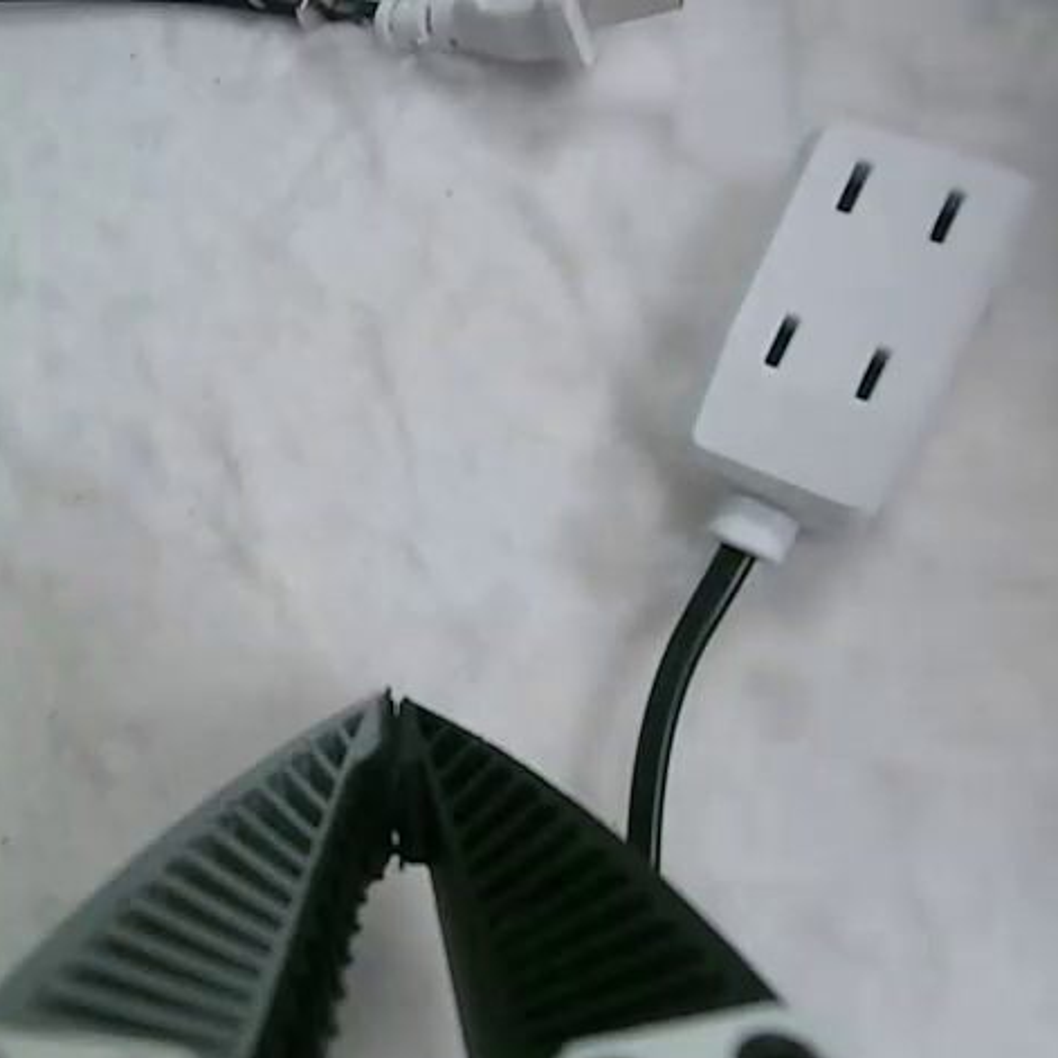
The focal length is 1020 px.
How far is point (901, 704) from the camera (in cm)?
13.0
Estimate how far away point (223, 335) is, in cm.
16.3
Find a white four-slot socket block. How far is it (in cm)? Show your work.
Pixel: (859, 315)
Edges: (774, 504), (936, 148)
Size in the image = √((936 − 774)² + (504 − 148)²) = 391 px
True size ≈ 4.5 cm
Distance = focal length × true size / size in the image = 1020 × 4.5 / 391 = 11.7 cm
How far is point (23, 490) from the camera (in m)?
0.170
